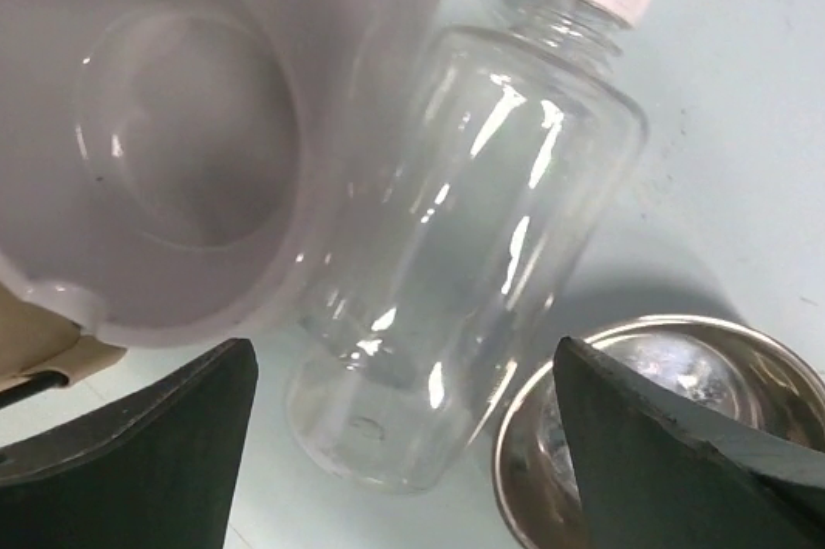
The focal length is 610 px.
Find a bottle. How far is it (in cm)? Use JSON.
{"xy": [452, 254], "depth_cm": 23.2}
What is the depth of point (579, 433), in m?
0.130
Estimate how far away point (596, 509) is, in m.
0.120
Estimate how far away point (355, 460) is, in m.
0.267
